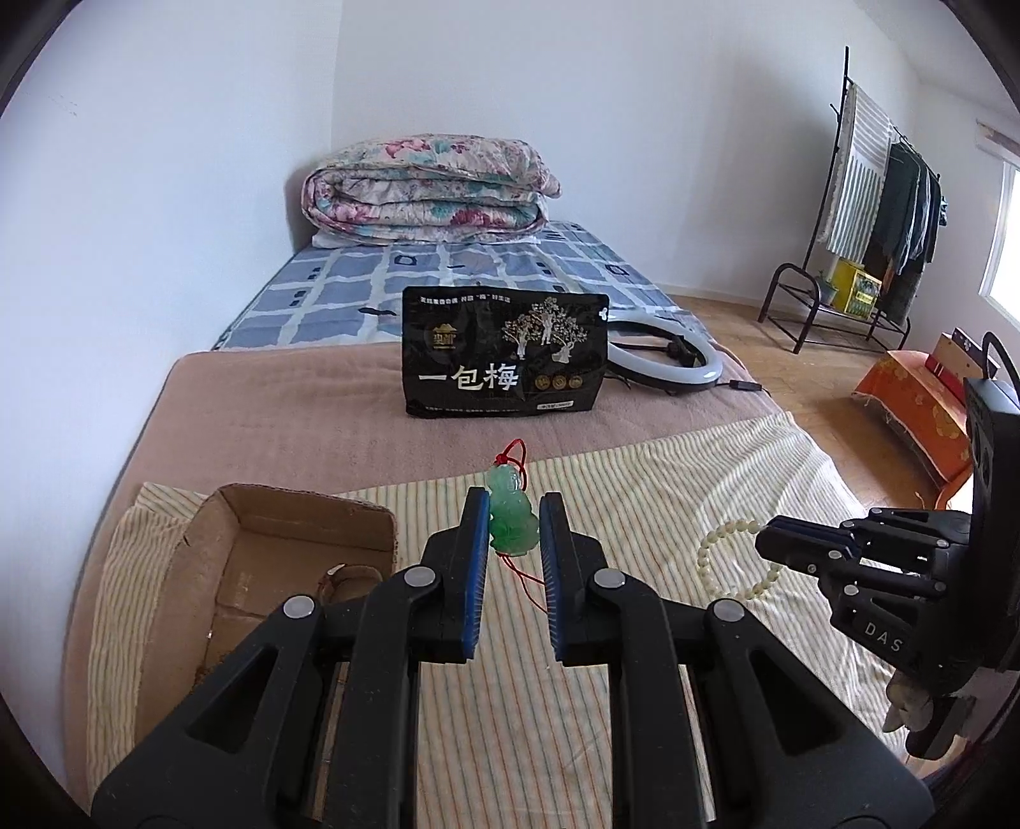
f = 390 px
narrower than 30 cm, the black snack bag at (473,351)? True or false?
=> true
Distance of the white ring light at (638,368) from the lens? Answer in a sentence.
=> The depth of the white ring light at (638,368) is 53.2 cm.
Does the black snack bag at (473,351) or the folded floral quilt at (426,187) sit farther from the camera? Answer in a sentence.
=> From the camera's viewpoint, the farther of the black snack bag at (473,351) and the folded floral quilt at (426,187) is the folded floral quilt.
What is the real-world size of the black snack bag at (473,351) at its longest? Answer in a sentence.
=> Tip to tip, the black snack bag at (473,351) measures about 23.2 cm.
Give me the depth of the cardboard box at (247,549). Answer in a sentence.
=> Measured from the camera, the cardboard box at (247,549) is 26.8 cm away.
